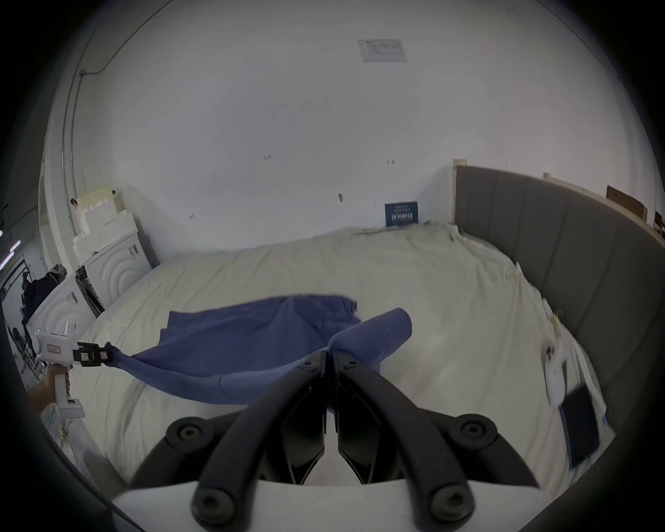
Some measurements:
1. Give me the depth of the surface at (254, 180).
Approximately 954mm
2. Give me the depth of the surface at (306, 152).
Approximately 873mm
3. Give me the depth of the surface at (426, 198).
Approximately 932mm
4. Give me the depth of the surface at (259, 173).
Approximately 932mm
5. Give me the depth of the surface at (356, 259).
Approximately 699mm
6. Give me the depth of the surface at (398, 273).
Approximately 567mm
